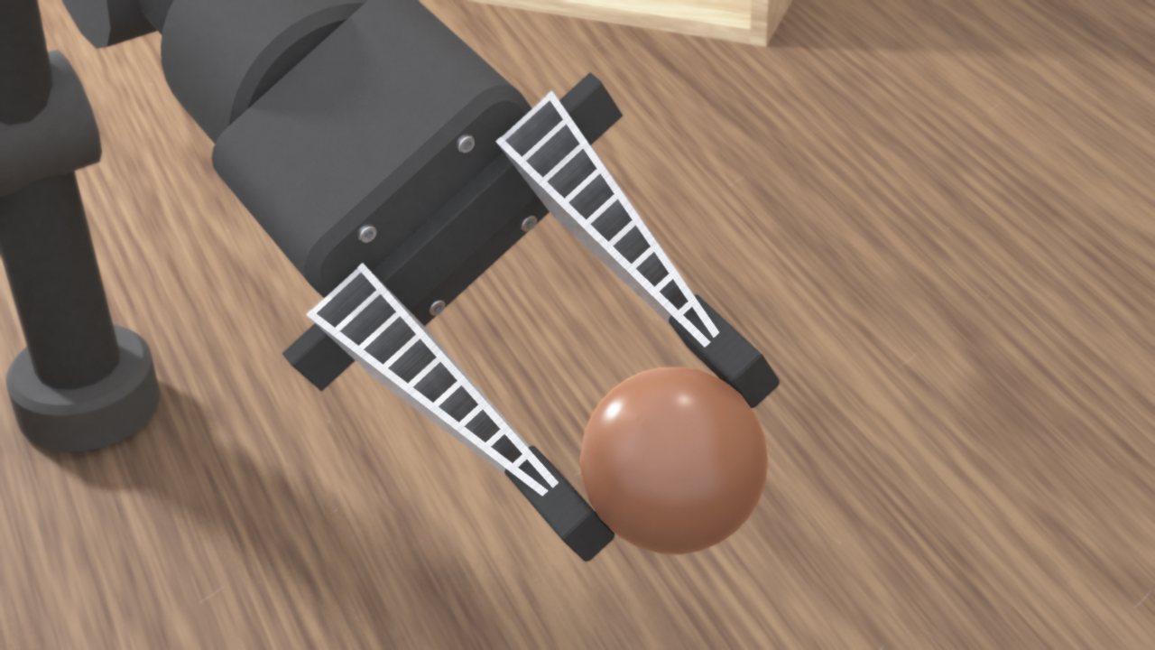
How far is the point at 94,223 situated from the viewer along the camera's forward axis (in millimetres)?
1133

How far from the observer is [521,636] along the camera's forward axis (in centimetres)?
84.6

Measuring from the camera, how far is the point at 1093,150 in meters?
1.17

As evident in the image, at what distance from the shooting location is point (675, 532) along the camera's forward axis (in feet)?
1.25

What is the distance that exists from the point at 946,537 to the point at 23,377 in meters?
0.51

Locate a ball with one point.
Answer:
[674, 460]

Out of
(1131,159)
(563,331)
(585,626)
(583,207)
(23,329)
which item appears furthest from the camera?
(1131,159)

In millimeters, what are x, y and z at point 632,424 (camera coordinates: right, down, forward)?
(12, 22, 379)

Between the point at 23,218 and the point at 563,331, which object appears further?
the point at 563,331

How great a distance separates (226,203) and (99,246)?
88 millimetres

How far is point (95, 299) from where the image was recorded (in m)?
0.93

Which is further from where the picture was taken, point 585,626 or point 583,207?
point 585,626

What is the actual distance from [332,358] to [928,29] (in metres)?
0.94

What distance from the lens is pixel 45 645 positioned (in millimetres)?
849

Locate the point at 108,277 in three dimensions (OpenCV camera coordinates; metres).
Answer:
(-0.294, -0.030, 1.086)

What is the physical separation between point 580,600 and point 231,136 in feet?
1.47

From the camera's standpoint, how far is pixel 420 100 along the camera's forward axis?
17.56 inches

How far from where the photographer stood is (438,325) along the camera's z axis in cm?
103.9
